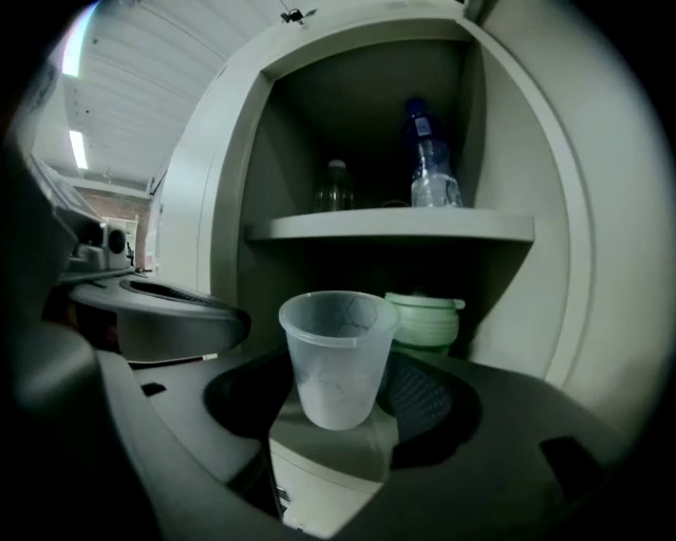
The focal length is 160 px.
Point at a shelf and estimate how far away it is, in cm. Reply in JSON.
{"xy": [391, 226], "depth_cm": 11.7}
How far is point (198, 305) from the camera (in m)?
0.07
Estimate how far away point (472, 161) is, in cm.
16.3
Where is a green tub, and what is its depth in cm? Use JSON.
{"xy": [427, 321], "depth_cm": 12.5}
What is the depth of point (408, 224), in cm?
11.2
